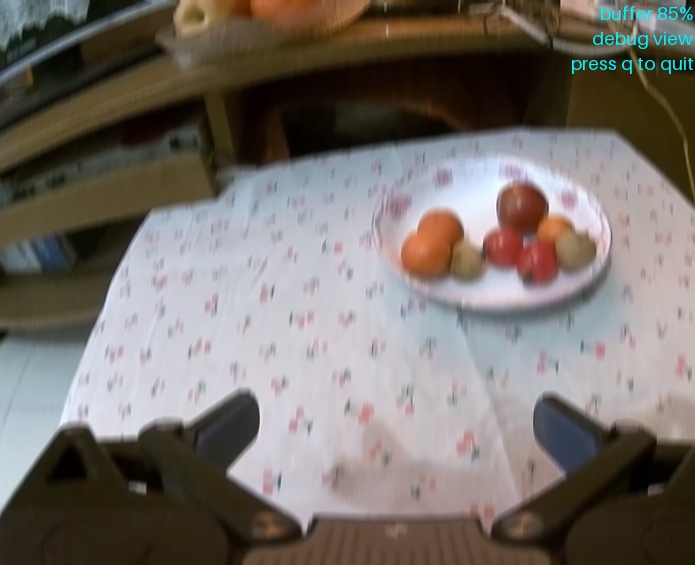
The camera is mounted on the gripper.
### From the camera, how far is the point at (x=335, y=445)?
23.4 cm

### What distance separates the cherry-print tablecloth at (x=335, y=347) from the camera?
28.5 cm

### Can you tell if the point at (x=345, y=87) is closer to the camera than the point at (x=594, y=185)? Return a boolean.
false

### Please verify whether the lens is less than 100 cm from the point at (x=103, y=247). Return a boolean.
true

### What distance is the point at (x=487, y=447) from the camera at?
21.7 cm

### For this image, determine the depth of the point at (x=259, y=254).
36.6 cm

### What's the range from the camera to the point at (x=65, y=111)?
42.0 cm

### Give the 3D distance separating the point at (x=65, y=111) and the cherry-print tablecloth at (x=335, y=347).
45.3 cm

